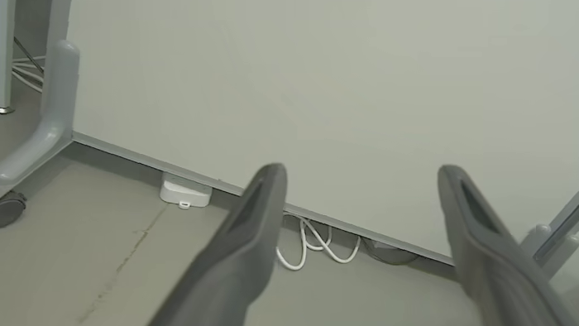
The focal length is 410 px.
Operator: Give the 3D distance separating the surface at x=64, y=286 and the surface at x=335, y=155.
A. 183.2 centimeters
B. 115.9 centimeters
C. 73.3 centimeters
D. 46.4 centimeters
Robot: D
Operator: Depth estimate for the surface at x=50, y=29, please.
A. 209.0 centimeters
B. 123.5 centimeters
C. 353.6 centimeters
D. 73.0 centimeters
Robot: D
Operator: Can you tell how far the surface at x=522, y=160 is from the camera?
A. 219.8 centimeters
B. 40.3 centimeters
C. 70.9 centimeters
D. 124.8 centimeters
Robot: C
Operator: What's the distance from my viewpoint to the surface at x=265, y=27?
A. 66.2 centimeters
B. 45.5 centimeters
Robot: A
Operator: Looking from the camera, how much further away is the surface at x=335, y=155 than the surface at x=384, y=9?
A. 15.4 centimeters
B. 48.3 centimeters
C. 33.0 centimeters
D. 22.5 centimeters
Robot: A
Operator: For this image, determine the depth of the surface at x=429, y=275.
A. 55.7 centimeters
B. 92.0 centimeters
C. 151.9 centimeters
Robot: B
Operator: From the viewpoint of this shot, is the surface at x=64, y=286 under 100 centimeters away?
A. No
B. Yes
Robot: B
